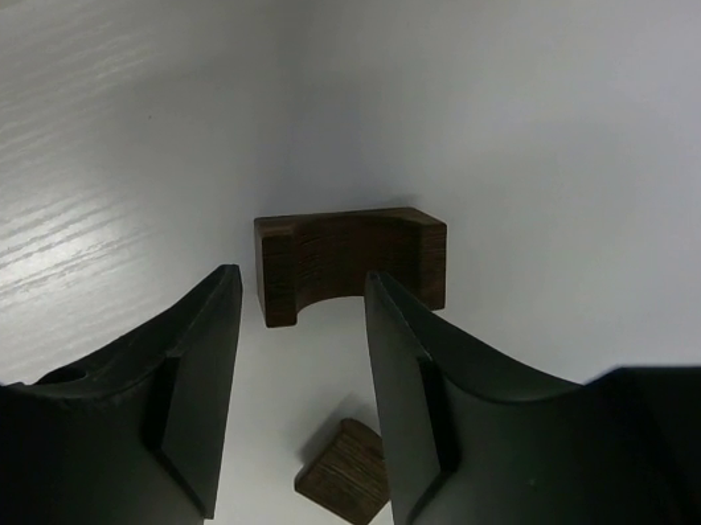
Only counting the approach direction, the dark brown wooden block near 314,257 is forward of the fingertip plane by 2.1 centimetres.
